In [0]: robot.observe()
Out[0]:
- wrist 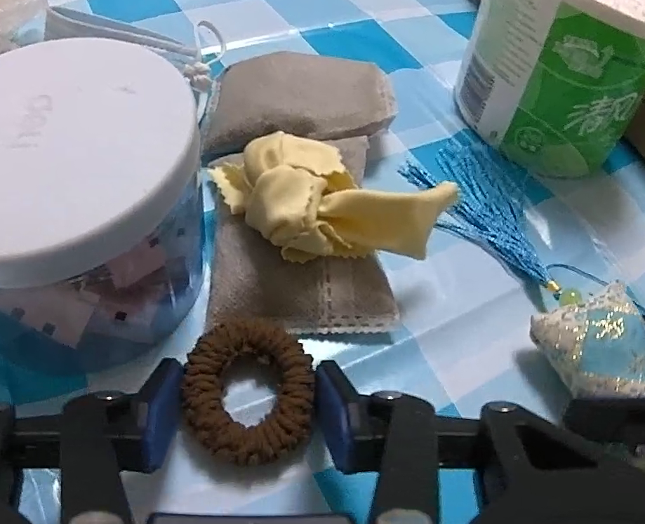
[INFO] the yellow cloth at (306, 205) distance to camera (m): 0.16
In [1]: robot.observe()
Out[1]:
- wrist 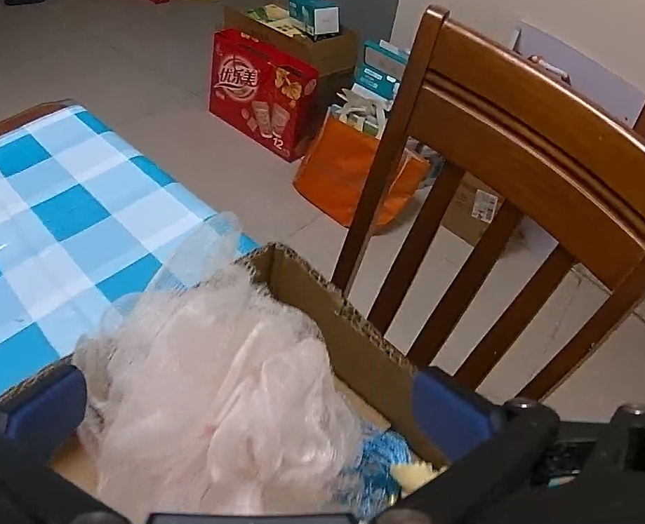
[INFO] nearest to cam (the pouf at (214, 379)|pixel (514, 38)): pouf at (214, 379)
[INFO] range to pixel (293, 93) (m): 1.59
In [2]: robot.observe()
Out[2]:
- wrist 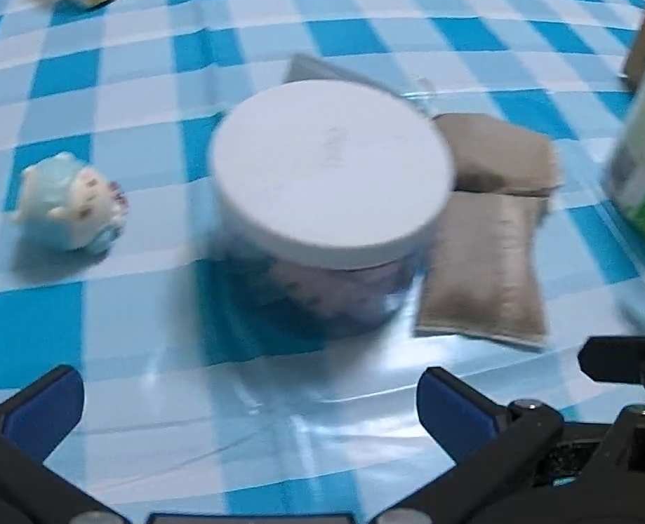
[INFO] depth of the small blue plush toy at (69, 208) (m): 0.22
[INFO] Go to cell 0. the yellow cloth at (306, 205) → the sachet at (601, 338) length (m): 0.11
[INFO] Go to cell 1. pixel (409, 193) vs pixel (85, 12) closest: pixel (409, 193)
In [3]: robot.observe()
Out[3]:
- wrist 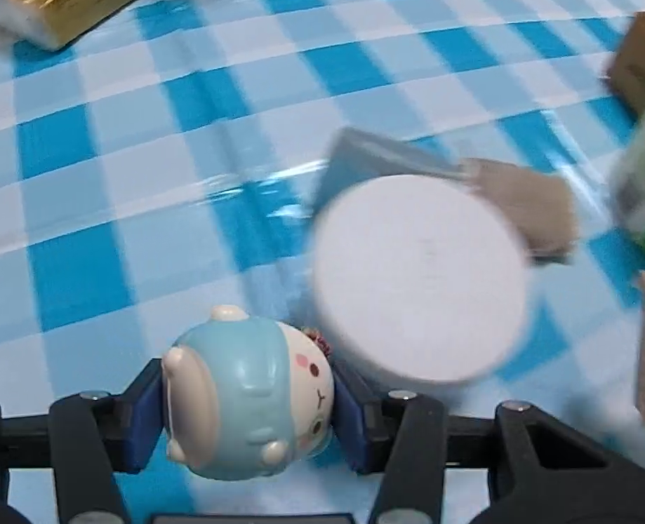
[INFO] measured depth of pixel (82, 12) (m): 0.36
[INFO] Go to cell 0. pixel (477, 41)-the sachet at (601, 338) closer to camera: sachet at (601, 338)
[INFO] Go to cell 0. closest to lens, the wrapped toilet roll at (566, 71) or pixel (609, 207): wrapped toilet roll at (566, 71)
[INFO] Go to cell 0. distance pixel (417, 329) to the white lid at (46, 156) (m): 0.14
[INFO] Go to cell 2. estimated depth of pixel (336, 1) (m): 0.42
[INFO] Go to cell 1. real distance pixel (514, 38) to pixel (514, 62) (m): 1.02
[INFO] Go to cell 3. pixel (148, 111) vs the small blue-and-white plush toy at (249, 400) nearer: small blue-and-white plush toy at (249, 400)
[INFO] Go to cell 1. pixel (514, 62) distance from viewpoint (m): 0.52
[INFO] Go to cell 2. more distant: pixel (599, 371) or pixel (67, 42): pixel (67, 42)
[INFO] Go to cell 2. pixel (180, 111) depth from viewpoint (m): 0.32
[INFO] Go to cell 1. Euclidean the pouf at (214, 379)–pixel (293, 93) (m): 1.50
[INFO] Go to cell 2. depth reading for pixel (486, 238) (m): 0.25
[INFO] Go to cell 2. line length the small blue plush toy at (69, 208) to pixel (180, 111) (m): 0.12
